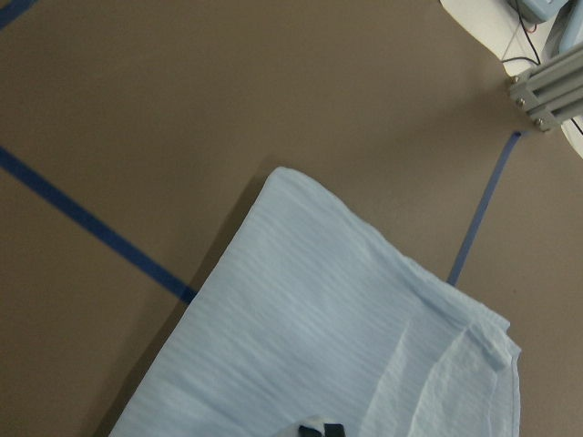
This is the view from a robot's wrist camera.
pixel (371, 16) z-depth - 41.6 cm.
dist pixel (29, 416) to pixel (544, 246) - 47.8 cm.
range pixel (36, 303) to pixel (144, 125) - 13.6 cm.
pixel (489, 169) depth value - 44.2 cm.
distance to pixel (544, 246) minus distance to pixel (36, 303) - 20.1 cm.
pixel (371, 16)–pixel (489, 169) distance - 19.7 cm.
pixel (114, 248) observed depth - 27.7 cm.
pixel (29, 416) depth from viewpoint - 23.9 cm.
